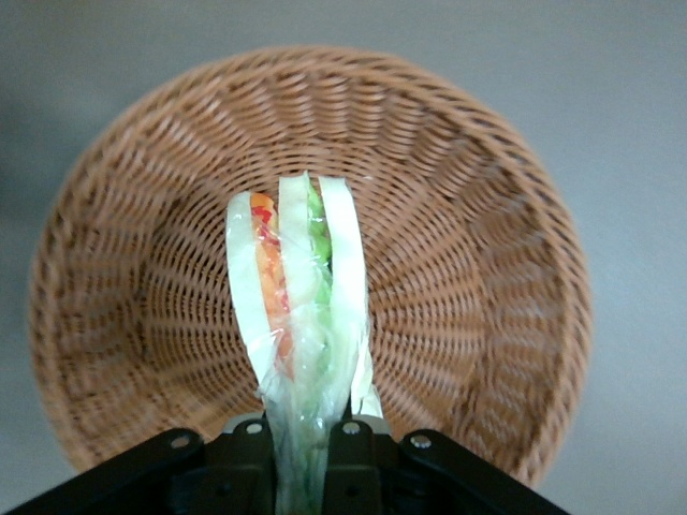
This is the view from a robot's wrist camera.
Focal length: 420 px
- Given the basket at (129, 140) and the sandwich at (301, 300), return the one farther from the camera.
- the basket
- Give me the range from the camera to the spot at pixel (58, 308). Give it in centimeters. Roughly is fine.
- 22 centimeters
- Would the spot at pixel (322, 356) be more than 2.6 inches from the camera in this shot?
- yes
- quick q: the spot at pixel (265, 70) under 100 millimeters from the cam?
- no
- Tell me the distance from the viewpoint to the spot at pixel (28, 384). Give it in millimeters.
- 273 millimeters
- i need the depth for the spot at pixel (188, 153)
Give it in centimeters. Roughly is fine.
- 23 centimeters
